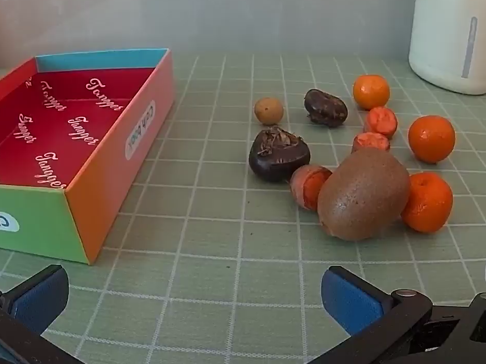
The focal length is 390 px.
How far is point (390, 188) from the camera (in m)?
0.21
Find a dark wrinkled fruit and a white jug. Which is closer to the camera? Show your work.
Dark wrinkled fruit: at (278, 153), depth ≈ 28.1 cm
White jug: at (459, 25), depth ≈ 36.2 cm
Compare the depths: 28.1 < 36.2
Closer: dark wrinkled fruit
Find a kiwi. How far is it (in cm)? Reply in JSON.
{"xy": [364, 195], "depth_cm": 21.3}
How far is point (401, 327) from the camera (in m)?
0.07
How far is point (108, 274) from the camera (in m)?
0.23
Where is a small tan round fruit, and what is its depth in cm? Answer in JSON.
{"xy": [267, 109], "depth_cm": 35.0}
